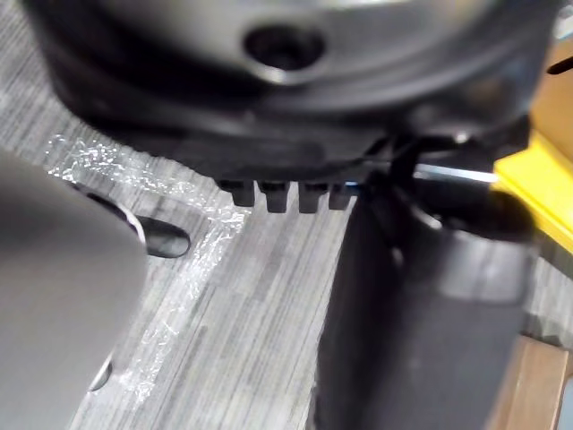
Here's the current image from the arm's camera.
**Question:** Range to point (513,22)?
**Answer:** about 36 millimetres

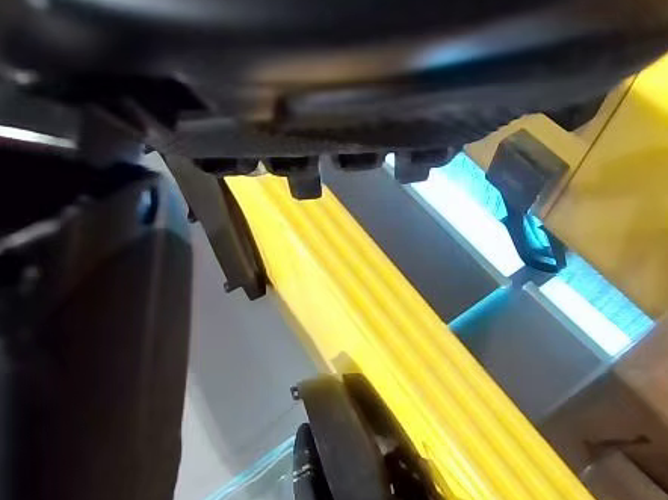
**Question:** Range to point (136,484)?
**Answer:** about 63 millimetres

